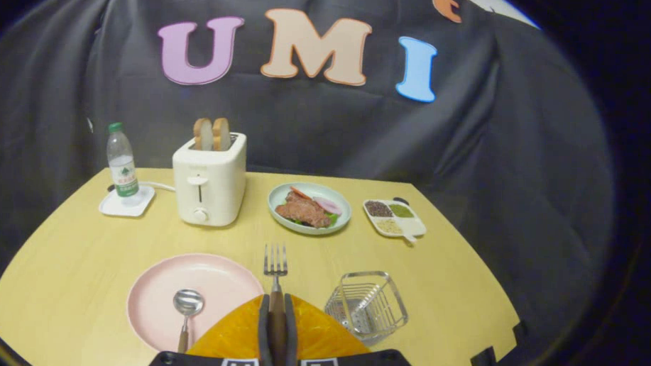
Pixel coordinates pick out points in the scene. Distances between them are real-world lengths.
Based on this photo, what's the distance between the spot at [159, 343] and the spot at [303, 86]?

A straight line from the spot at [159, 343] to the spot at [303, 86] would be 32.5 inches long.

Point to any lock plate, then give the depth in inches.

This photo doesn't show any lock plate.

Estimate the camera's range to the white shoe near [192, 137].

This image doesn't seem to have a white shoe in it.

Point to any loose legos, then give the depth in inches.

I don't see any loose legos in this image.

Could you check if the spot at [379, 57] is closer to the camera than 20 inches?

no

The plate near [153, 294] is how far from the camera?

The plate near [153, 294] lies at roughly 9.2 inches from the camera.

